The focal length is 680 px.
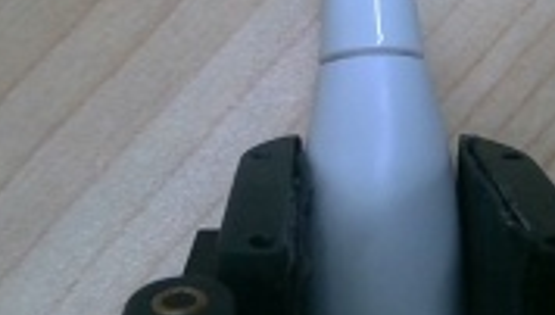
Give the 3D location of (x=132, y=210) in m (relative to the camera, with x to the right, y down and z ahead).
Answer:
(-0.024, 0.009, 0.115)

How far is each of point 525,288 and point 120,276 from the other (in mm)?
68

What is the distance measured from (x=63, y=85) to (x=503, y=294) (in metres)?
0.08

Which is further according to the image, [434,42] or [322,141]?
[434,42]

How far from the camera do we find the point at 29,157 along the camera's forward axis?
0.12 metres

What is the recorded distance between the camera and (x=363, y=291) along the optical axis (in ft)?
0.28

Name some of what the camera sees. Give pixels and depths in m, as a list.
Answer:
- glossy white plastic handle (378, 204): 0.086 m

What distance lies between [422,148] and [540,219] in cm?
1.9

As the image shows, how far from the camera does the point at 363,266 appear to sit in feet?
0.28

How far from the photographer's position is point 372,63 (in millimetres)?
89

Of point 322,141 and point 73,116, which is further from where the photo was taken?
point 73,116

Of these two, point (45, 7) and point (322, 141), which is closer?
point (322, 141)

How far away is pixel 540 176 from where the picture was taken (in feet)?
0.27

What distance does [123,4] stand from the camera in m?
0.12

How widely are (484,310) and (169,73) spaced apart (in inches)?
2.54

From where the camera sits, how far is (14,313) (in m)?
0.12

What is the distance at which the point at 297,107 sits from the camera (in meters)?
0.12

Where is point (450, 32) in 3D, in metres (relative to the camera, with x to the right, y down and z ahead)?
(0.030, -0.021, 0.114)
